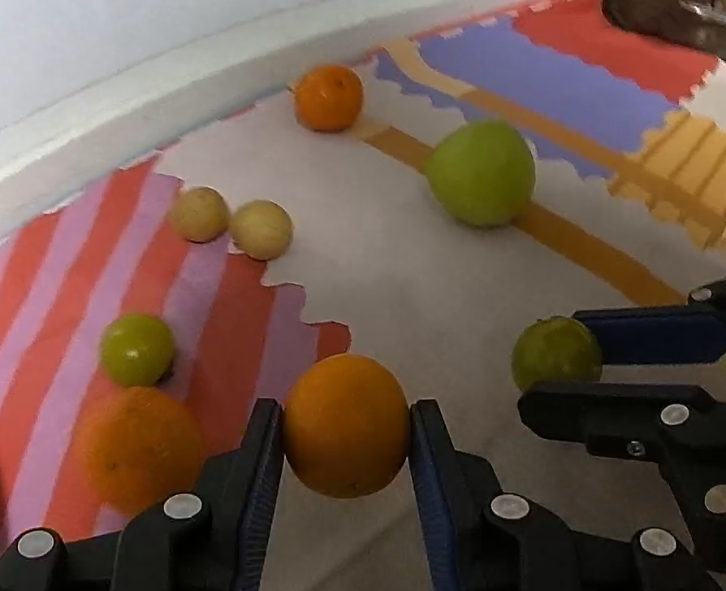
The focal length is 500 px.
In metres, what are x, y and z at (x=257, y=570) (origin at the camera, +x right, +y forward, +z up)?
(-0.018, 0.078, -0.049)

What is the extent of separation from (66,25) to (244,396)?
216 millimetres

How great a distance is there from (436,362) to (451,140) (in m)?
0.096

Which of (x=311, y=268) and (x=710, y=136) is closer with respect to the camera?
(x=311, y=268)

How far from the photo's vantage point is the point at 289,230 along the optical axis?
21.5 centimetres

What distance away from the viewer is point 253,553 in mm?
77

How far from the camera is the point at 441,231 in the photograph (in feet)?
0.753

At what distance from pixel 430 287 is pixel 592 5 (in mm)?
465

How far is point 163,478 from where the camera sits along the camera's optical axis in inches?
5.05

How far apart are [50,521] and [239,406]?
0.274ft

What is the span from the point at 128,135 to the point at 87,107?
31 mm

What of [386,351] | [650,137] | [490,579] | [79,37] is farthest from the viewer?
[650,137]

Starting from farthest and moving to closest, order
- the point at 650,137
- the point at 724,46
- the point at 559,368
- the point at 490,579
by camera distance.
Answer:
the point at 724,46 > the point at 650,137 > the point at 559,368 > the point at 490,579

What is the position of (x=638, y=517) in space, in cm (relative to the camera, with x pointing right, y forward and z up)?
(9.1, 13.5, -7.3)

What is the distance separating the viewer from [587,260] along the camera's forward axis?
21.4 centimetres

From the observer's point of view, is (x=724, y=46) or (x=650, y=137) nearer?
(x=650, y=137)

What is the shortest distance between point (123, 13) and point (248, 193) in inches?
5.13

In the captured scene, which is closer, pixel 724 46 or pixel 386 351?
pixel 386 351

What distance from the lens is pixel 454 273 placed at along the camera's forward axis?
0.691 feet

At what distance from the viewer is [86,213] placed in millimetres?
240

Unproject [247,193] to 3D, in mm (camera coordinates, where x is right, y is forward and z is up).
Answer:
(-60, 252, 53)

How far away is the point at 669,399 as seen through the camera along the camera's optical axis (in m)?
0.102

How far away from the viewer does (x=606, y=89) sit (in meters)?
0.339
